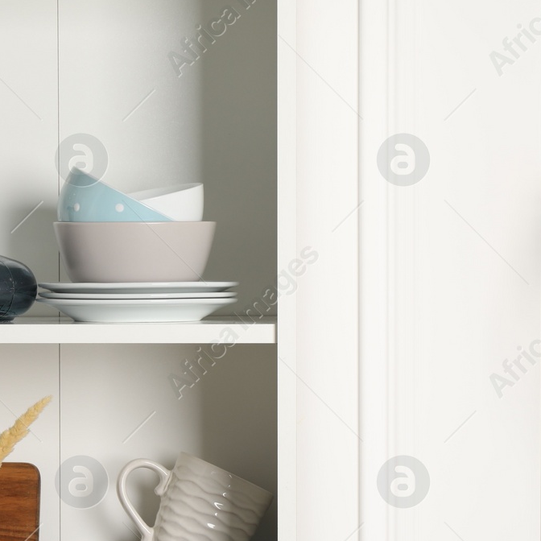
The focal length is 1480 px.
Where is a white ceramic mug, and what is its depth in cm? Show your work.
Location: (197, 510)
Endpoints: (118, 499), (262, 516)
Size in the image = √((262 − 118)² + (516 − 499)²) = 145 px
Physical size ≈ 12.9 cm
Depth = focal length × physical size ÷ size in the image = 1480 × 12.9 ÷ 145 = 131.7 cm
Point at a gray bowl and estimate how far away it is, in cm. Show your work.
Location: (135, 250)
Endpoints: (60, 252), (211, 249)
Size in the image = √((211 − 60)² + (252 − 249)²) = 151 px
Physical size ≈ 12.7 cm
Depth = focal length × physical size ÷ size in the image = 1480 × 12.7 ÷ 151 = 124.5 cm
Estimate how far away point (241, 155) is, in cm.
141.2
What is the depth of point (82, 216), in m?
1.26
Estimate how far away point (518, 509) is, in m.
1.42
